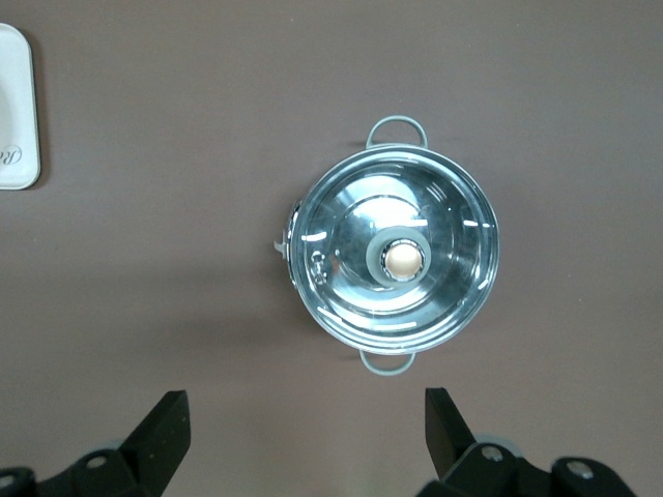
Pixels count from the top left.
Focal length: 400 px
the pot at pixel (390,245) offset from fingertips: right: 70 millimetres; up: 35 millimetres; forward: 253 millimetres
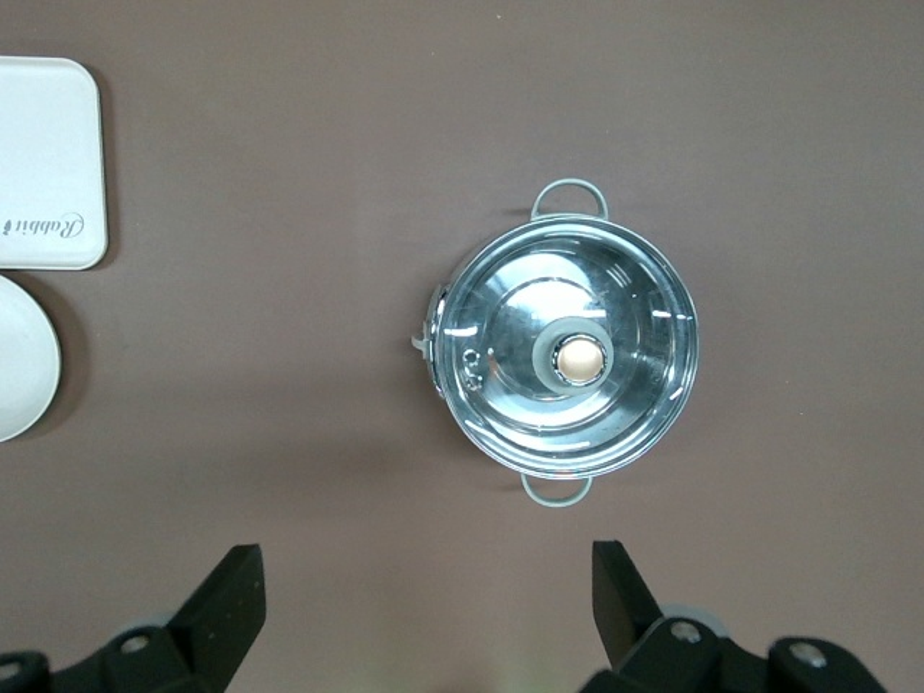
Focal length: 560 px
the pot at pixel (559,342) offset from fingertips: right: 91 millimetres; up: 29 millimetres; forward: 305 millimetres
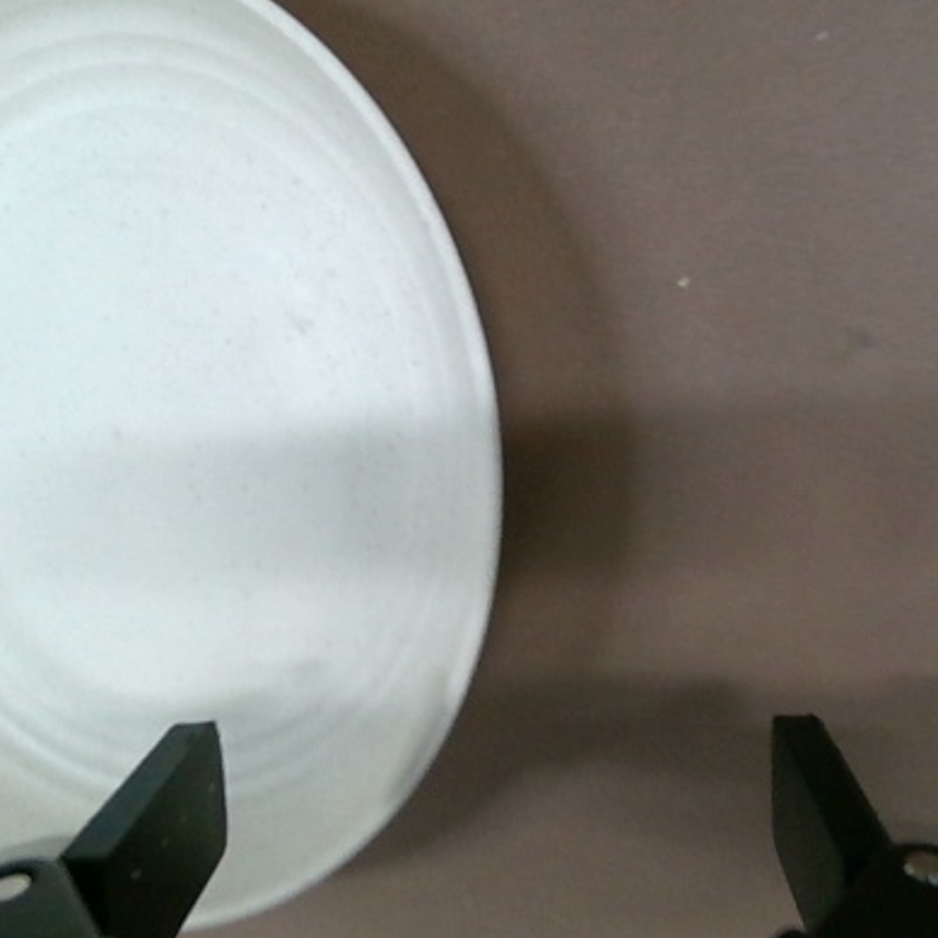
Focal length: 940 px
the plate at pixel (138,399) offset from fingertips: left: 82 millimetres; up: 54 millimetres; forward: 49 millimetres
